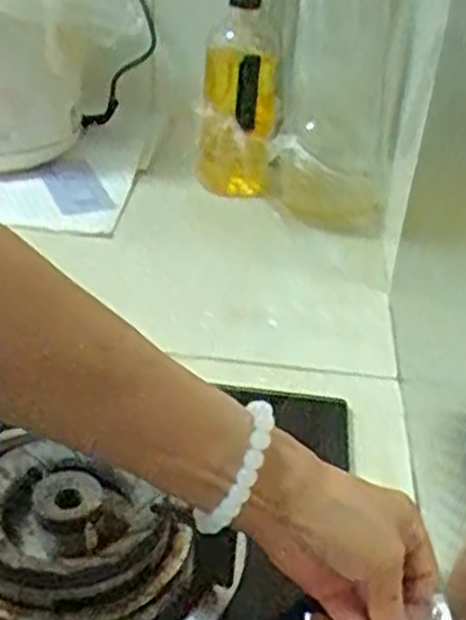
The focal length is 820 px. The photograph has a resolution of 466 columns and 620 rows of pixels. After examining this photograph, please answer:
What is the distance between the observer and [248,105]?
0.93 m

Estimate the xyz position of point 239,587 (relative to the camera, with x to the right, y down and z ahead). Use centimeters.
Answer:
(0.3, 16.1, 46.5)

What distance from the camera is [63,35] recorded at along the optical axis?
88.6 centimetres

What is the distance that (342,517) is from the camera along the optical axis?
1.344ft

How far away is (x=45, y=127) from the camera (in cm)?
90.3

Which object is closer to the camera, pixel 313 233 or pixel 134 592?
pixel 134 592

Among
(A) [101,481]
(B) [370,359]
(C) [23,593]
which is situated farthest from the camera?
(B) [370,359]

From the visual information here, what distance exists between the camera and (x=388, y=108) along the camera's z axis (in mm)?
917

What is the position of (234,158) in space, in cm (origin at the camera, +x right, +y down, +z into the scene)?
(0.3, -17.2, 94.1)

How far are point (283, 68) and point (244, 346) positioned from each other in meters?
0.31

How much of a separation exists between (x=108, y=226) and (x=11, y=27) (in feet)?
0.75

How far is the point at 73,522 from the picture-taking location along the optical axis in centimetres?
46.9

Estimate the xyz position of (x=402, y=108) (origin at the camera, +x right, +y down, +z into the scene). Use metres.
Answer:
(0.186, -0.221, 0.903)

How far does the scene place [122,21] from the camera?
3.062ft

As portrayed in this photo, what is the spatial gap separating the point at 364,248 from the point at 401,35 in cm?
23.0

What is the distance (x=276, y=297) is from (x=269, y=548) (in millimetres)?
509

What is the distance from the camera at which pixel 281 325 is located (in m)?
0.91

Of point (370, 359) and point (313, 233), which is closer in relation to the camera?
point (370, 359)

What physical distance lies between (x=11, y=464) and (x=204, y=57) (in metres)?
0.57

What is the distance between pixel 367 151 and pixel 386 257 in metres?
0.15

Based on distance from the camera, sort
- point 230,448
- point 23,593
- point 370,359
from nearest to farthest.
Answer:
point 230,448 → point 23,593 → point 370,359

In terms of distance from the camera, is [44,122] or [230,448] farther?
[44,122]

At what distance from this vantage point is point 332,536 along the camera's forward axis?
1.326 feet
